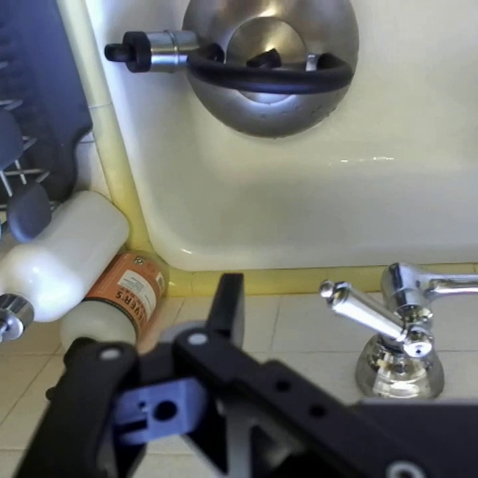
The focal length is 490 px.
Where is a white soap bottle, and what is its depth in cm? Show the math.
Location: (48, 271)
Edges: (10, 250), (66, 312)
Size in the image = √((66 − 10)² + (312 − 250)²) = 84 px
Actual size ≈ 6.7 cm
Depth = focal length × actual size / size in the image = 490 × 6.7 / 84 = 39.1 cm
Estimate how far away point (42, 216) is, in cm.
39.3
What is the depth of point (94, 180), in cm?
48.7
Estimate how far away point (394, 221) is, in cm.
54.4
